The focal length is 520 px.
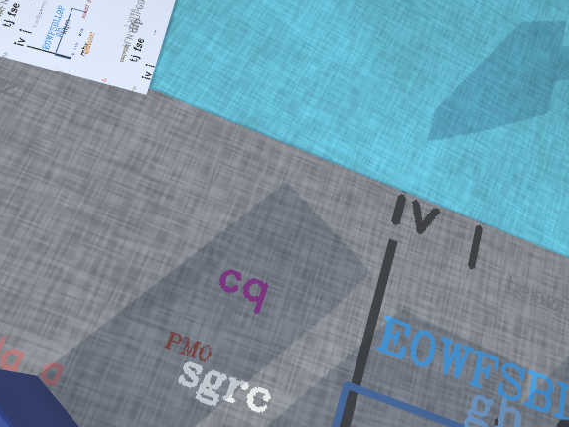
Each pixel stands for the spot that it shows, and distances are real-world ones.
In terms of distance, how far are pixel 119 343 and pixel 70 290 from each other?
0.113 ft

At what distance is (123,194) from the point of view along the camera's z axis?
26.5 cm

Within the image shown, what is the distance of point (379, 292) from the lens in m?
0.278

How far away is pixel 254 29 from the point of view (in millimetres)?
318

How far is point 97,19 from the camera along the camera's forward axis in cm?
29.4

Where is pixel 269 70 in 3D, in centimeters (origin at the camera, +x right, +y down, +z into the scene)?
(-0.9, -8.4, 31.0)

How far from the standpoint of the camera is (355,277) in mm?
278

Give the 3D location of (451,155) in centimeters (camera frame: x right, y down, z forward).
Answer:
(10.0, -3.5, 31.9)

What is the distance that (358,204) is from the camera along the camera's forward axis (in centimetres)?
29.3

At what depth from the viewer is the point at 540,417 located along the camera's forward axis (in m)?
0.275

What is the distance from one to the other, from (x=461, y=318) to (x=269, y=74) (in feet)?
0.571

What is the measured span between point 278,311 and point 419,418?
8.8cm

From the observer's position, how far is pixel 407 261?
288 millimetres

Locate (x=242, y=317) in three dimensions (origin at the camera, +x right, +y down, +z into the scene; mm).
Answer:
(-21, 52, 258)

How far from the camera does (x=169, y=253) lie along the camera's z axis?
260 mm
